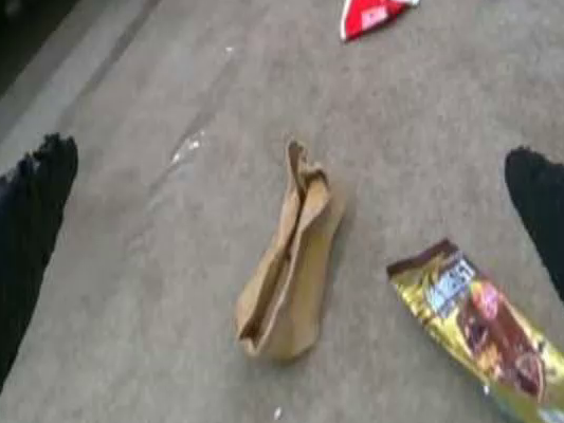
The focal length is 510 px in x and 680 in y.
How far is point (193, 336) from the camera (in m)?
0.546
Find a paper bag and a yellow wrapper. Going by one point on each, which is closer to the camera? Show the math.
Paper bag: pixel (291, 268), depth ≈ 46.9 cm
Yellow wrapper: pixel (505, 342), depth ≈ 39.7 cm
Depths: 39.7 < 46.9
Closer to the camera: yellow wrapper
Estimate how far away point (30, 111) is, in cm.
107.0
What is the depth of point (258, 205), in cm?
62.5
